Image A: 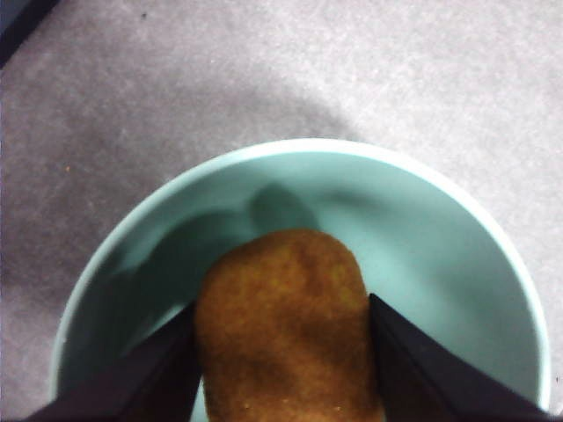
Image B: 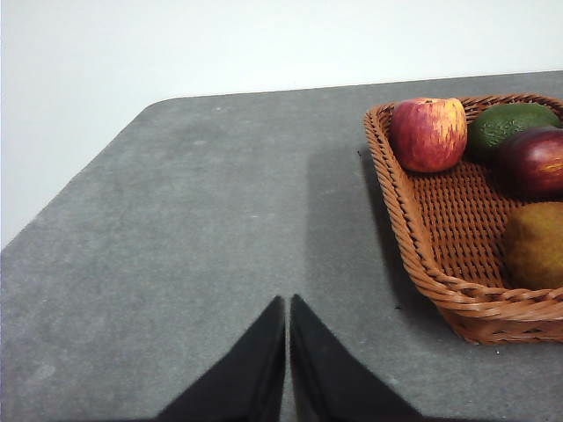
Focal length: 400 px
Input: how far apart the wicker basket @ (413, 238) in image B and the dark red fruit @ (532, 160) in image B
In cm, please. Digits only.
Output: 15.3
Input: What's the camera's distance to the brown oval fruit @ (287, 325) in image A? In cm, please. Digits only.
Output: 9.2
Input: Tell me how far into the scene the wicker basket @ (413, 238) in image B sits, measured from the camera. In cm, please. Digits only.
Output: 23.5
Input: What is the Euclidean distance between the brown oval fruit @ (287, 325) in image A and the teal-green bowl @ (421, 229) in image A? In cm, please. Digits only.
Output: 5.2
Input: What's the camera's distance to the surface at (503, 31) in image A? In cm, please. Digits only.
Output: 15.8
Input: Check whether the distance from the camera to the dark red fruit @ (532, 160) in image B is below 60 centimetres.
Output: yes
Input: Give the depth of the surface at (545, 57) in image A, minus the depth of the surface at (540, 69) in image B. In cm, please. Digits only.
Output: -52.4
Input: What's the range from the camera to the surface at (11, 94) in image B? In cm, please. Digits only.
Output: 71.1
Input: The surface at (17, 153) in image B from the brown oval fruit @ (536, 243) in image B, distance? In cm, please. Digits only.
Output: 86.2
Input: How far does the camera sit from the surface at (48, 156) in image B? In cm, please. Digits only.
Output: 77.5
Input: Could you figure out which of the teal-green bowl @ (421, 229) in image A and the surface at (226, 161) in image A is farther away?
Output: teal-green bowl @ (421, 229) in image A
